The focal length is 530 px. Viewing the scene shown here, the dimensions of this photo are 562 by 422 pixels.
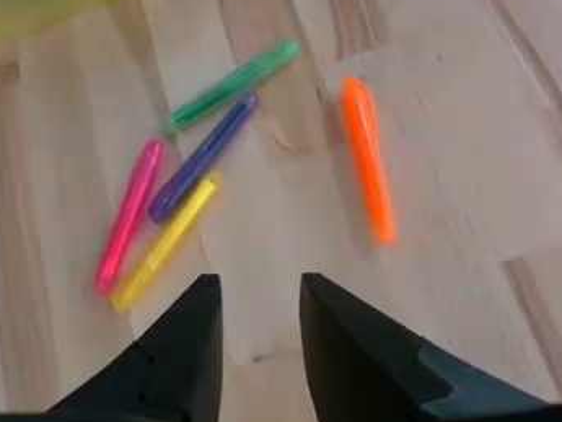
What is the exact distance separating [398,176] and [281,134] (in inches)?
2.55

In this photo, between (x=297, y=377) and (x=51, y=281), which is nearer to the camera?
(x=297, y=377)

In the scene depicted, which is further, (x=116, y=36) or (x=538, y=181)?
(x=116, y=36)

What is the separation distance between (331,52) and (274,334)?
0.513 feet

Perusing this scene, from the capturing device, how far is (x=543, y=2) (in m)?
0.292

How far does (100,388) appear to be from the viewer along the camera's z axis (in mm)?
61

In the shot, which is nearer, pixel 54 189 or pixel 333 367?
pixel 333 367

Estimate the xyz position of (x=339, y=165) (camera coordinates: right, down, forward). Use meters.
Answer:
(0.029, -0.023, 0.278)

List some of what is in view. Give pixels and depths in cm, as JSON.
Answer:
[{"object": "orange marker", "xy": [368, 163], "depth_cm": 27.2}]

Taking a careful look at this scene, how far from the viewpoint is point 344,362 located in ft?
0.280

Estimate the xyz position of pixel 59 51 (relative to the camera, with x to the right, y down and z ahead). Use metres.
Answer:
(-0.143, -0.103, 0.327)

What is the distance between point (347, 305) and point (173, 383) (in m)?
0.039

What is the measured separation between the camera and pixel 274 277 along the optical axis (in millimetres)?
264

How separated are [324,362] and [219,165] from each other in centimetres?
20.3

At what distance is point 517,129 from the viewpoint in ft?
0.893

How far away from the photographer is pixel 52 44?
1.081ft

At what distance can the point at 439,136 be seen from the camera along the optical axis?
276 mm

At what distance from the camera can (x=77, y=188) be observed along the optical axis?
0.295m
